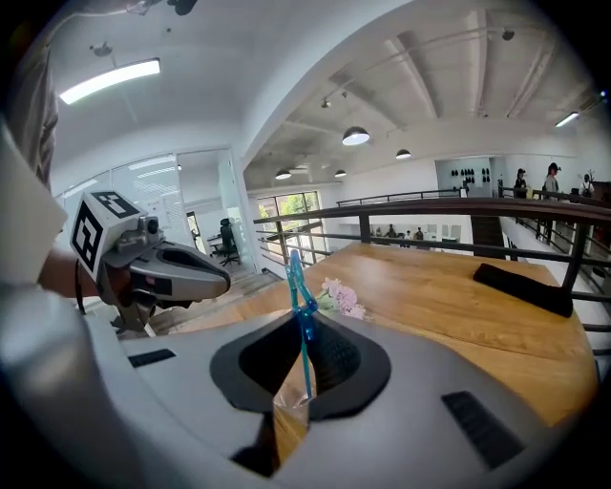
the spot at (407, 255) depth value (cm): 55.9
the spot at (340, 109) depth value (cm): 287.1
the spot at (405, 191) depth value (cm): 479.7
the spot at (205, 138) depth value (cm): 171.7
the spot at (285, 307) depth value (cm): 40.9
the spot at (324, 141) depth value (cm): 457.5
